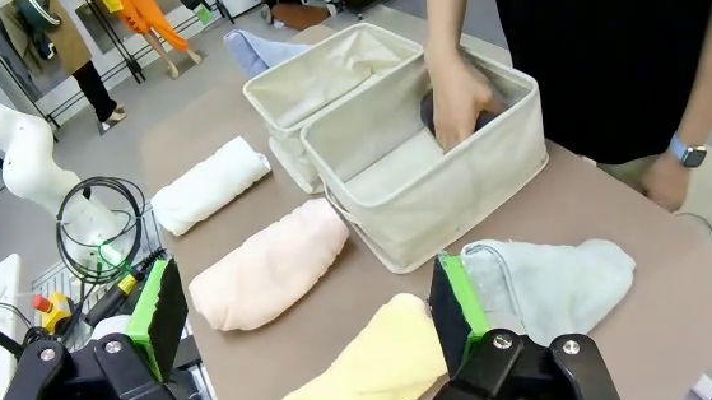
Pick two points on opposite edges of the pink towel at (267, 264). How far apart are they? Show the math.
Actual span: about 10.6 cm
Edges: (249, 239), (295, 301)
Apparent span = sqrt((295 - 249)^2 + (301 - 239)^2) = 77 px
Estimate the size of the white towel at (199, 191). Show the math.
Actual span: about 20.9 cm
Edges: (159, 220), (255, 153)
Apparent span = sqrt((255 - 159)^2 + (220 - 153)^2) = 117 px
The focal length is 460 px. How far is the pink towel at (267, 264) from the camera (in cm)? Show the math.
Depth = focal length * actual span / apparent span = 460 * 10.6 / 77 = 63.3 cm
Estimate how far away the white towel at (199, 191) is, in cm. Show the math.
Depth = focal length * actual span / apparent span = 460 * 20.9 / 117 = 82.2 cm
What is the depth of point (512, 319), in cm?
34.5
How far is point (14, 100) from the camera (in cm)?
372.1
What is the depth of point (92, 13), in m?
3.982
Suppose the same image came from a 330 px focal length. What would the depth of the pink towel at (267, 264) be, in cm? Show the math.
Depth = focal length * actual span / apparent span = 330 * 10.6 / 77 = 45.4 cm
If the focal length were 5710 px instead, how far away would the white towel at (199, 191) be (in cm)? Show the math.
Depth = focal length * actual span / apparent span = 5710 * 20.9 / 117 = 1020.0 cm
